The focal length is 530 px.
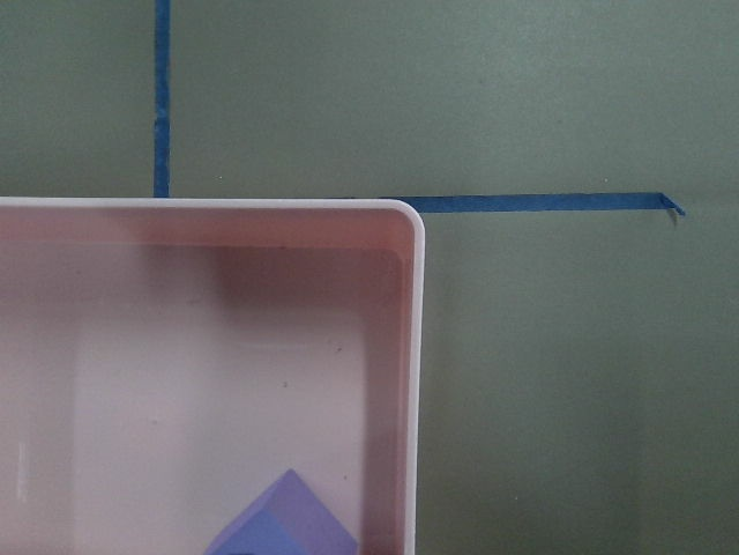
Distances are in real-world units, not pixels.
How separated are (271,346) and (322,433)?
6.2 centimetres

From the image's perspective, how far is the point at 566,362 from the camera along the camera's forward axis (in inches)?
12.57

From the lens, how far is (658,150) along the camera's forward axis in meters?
0.320

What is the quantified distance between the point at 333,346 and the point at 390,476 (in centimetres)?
8.6

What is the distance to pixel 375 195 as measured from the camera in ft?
1.093

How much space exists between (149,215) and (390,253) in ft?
0.457

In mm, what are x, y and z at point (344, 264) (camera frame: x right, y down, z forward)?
(-16, -7, 330)

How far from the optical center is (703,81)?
32.0 centimetres

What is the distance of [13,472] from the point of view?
342 millimetres

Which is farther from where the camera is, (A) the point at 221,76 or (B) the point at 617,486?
(A) the point at 221,76

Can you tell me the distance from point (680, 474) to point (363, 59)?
315 millimetres

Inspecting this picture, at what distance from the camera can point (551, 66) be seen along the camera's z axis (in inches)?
12.90

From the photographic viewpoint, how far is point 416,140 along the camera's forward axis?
0.333m

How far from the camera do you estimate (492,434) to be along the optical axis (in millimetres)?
321

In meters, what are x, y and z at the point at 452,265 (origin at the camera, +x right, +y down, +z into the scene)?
(0.050, -0.006, 0.327)

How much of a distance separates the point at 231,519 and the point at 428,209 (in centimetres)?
22.7

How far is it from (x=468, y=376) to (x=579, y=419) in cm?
6.9

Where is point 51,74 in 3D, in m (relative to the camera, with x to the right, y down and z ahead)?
(-0.214, -0.134, 0.355)

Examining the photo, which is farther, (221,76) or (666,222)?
(221,76)

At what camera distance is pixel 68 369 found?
0.342 meters

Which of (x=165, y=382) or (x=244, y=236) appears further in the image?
(x=165, y=382)
